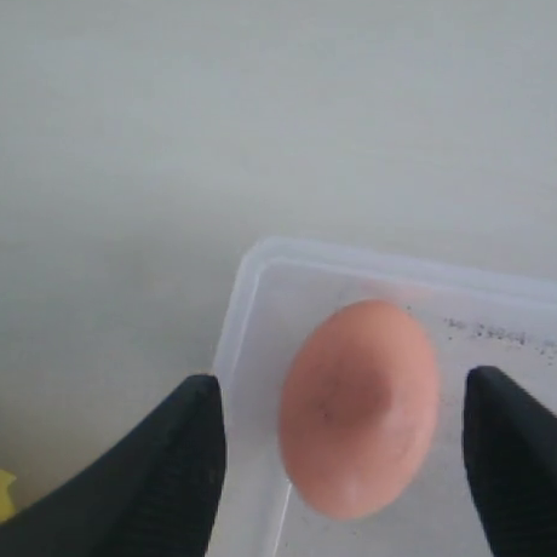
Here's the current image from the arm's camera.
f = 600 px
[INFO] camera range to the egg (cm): 14.8
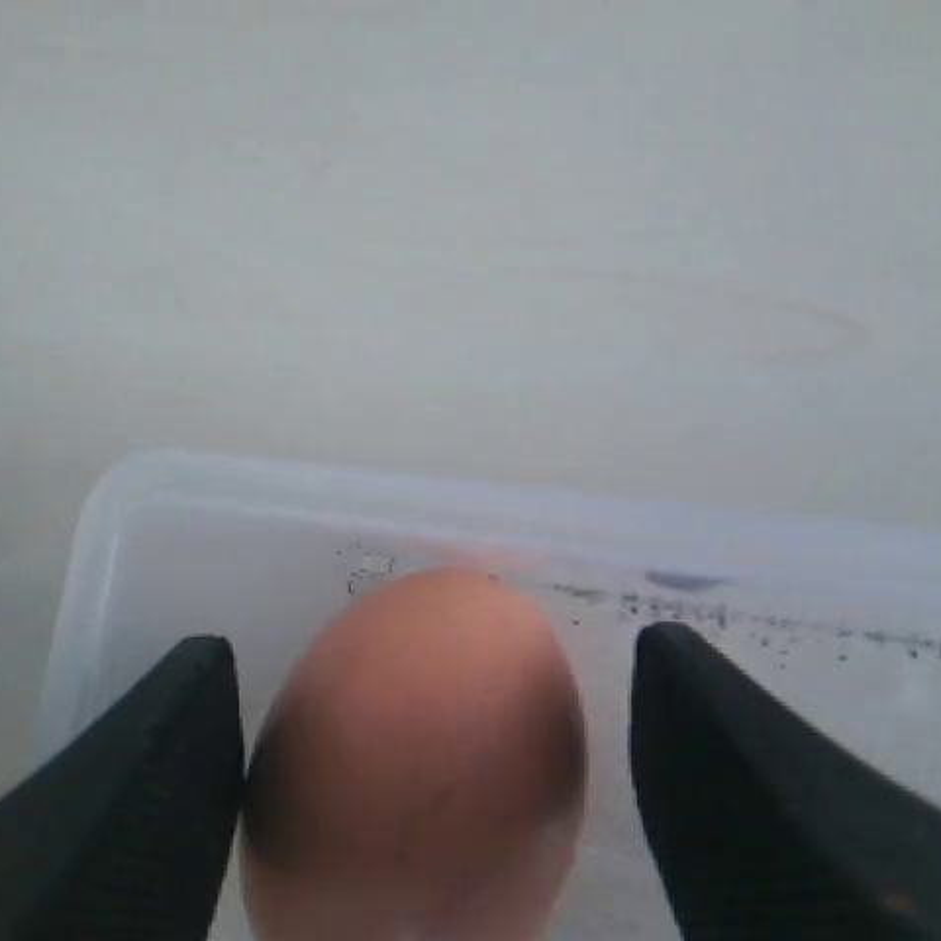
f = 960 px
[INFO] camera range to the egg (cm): 10.2
